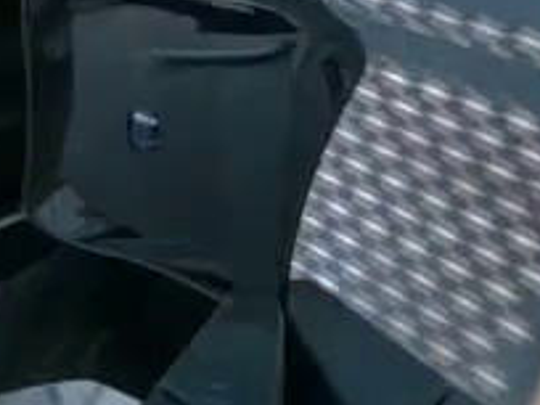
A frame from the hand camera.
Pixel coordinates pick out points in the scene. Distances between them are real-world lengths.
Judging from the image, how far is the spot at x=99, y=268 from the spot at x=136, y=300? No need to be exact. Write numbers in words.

One centimetre.

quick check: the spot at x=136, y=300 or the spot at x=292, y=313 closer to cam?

The spot at x=292, y=313.

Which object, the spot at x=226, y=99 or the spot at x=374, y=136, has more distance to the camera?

The spot at x=374, y=136.

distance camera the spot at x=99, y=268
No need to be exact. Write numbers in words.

Fifteen centimetres.

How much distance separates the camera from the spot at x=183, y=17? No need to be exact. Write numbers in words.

Fourteen centimetres.

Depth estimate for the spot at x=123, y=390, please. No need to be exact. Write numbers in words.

Fourteen centimetres.

